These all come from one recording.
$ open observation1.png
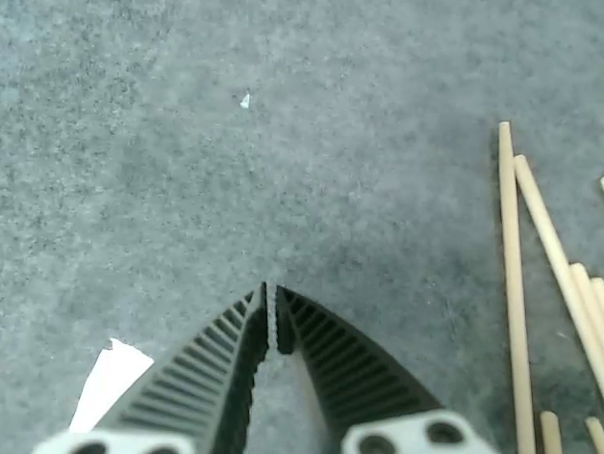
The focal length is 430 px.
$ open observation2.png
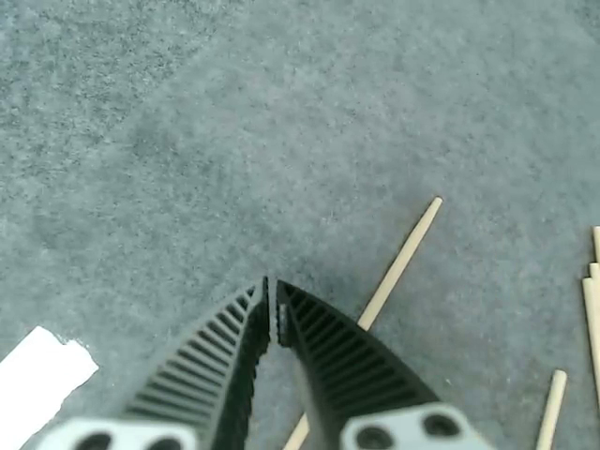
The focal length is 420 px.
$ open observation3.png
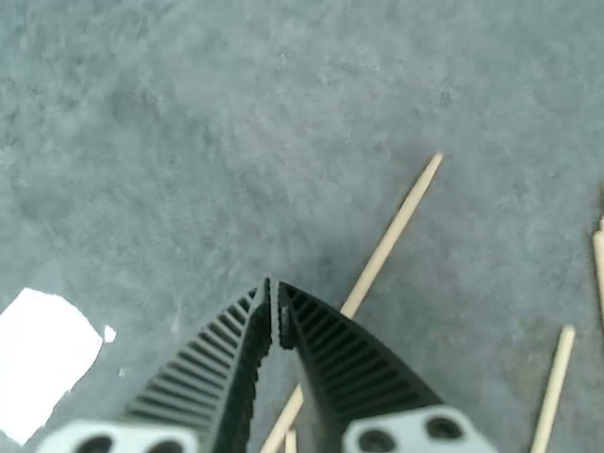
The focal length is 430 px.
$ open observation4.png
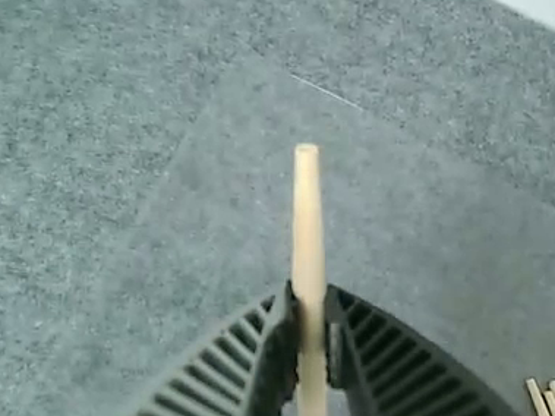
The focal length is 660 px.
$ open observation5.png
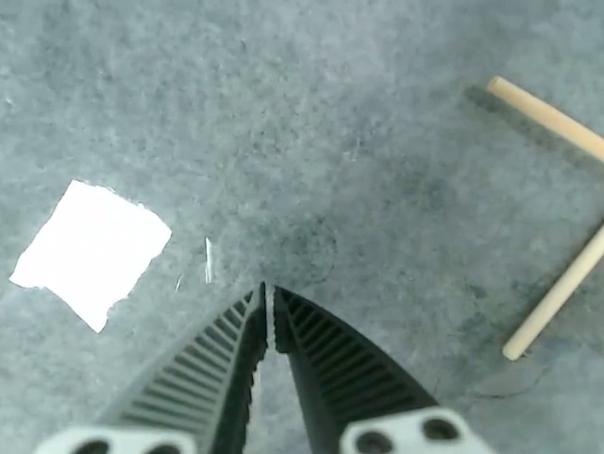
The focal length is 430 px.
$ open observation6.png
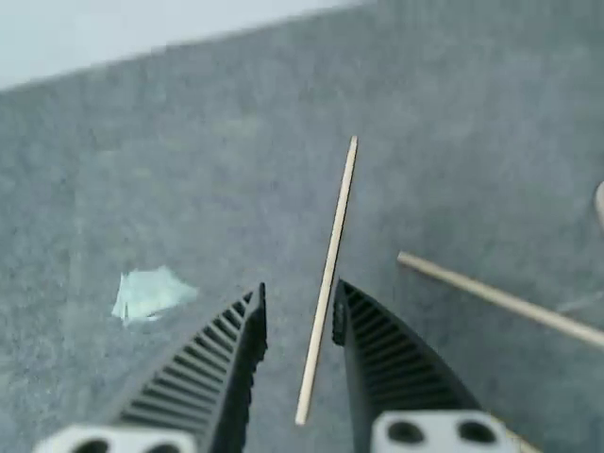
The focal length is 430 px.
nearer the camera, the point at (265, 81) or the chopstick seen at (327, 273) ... The chopstick seen at (327, 273).
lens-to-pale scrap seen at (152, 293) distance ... 11.3 inches.
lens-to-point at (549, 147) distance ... 11.3 inches.
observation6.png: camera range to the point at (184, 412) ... 3.2 inches.
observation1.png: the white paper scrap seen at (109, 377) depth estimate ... 6.6 inches.
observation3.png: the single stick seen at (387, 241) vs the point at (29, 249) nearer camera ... The point at (29, 249).
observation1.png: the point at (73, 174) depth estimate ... 7.0 inches.
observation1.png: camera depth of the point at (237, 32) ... 7.3 inches.
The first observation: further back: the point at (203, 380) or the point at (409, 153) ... The point at (409, 153).
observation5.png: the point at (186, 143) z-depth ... 5.2 inches.
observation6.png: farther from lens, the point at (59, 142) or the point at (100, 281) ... The point at (59, 142).
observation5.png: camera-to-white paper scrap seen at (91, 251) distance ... 5.3 inches.
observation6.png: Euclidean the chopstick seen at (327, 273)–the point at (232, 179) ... 4.2 inches.
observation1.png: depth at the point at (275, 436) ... 6.5 inches.
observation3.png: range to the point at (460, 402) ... 7.9 inches.
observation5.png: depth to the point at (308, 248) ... 5.6 inches.
